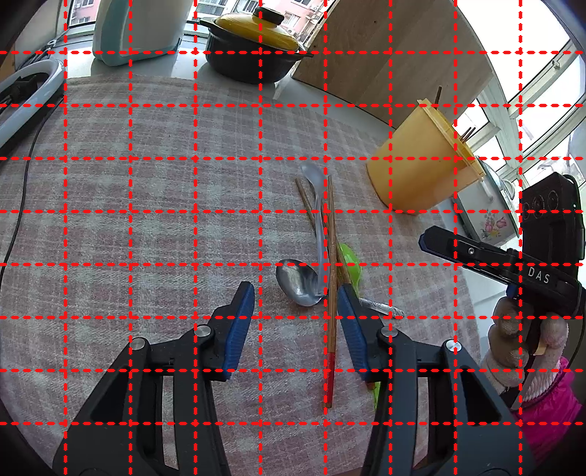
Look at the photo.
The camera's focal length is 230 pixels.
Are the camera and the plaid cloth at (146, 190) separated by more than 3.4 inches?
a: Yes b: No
a
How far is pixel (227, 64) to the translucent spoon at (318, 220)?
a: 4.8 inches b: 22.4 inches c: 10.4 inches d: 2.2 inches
c
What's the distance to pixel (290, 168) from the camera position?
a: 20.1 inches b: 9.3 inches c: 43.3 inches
b
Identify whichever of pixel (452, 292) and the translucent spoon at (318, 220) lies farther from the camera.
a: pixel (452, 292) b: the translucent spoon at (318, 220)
a
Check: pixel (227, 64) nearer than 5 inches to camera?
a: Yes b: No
b
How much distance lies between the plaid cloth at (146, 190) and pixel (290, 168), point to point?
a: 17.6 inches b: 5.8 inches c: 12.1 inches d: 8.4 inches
b
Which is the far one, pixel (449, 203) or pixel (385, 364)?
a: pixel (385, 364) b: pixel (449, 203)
b
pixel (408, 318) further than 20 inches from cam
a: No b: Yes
a
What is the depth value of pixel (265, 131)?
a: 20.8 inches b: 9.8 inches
b
